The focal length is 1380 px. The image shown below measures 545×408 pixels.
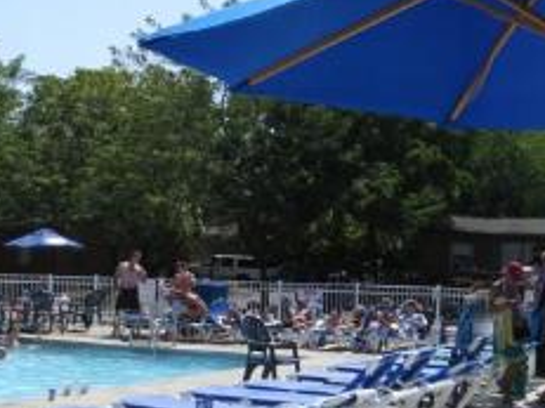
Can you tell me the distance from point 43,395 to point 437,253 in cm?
3507

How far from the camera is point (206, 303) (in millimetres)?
24748

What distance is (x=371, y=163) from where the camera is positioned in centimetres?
4003

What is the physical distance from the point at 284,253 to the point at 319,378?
28811mm

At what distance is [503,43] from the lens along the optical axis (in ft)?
19.7

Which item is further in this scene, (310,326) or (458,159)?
(458,159)

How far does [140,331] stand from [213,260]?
20.8 m

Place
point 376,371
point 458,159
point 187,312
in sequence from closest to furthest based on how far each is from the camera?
point 376,371, point 187,312, point 458,159

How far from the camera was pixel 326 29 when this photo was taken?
4870 mm

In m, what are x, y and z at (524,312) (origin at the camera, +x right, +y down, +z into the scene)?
(2.31, 1.05, 14.22)

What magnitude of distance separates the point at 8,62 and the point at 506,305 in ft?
112

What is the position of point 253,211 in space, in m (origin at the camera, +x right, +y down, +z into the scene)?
(-0.60, 0.20, 40.24)

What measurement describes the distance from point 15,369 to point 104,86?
2578cm

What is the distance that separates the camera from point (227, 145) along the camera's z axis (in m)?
40.4

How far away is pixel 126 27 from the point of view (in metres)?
43.5

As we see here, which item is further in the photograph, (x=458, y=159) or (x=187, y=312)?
(x=458, y=159)

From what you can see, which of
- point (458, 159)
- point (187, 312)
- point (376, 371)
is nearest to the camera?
point (376, 371)

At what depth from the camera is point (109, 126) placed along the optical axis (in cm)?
4367

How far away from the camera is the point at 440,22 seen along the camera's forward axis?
581cm

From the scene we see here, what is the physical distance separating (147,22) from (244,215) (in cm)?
720

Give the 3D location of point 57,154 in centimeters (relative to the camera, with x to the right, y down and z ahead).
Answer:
(-668, -160, 4346)

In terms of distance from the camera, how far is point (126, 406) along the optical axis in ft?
30.1
